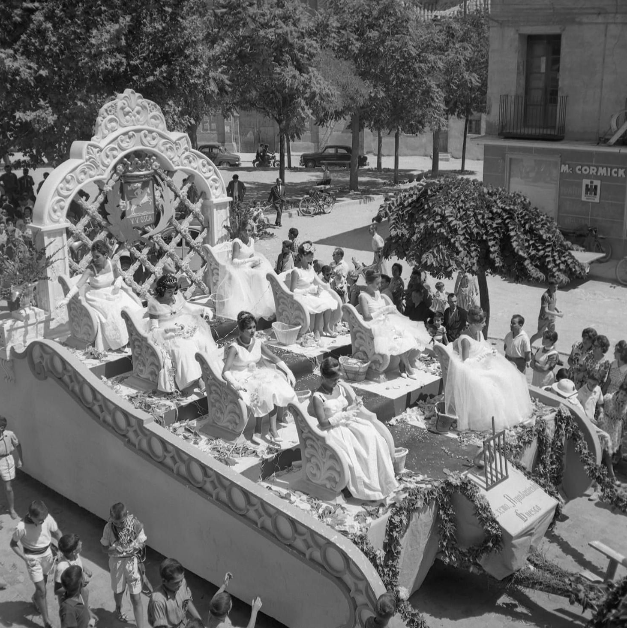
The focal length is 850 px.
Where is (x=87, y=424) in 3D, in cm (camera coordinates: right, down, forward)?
(-279, 135, 1049)

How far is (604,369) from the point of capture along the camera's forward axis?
38.6ft

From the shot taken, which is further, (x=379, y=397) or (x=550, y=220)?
(x=550, y=220)

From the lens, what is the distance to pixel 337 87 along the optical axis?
3068 centimetres

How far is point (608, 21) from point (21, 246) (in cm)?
1692

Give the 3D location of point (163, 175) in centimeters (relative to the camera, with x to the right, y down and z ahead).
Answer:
(-249, -231, 1417)

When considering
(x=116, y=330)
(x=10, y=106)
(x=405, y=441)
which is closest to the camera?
(x=405, y=441)

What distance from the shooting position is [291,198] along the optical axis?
3547 centimetres

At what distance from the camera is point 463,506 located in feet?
30.2

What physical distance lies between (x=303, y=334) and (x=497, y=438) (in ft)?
13.4

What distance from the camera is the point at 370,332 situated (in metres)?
11.7

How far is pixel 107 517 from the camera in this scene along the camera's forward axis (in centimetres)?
1055

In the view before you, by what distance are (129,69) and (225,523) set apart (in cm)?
1645

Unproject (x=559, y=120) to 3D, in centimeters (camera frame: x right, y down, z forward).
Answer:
(692, -545, 2394)

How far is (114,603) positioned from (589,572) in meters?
5.05

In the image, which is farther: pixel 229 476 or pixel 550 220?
pixel 550 220

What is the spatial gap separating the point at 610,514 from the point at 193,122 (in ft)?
60.1

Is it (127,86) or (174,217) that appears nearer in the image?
(174,217)

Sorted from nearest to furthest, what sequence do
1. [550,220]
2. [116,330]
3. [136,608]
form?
[136,608] → [116,330] → [550,220]

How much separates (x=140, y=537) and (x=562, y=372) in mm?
6274

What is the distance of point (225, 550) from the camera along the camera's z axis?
9.14 metres

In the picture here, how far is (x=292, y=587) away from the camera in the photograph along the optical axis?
8580mm

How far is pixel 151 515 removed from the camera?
990 cm
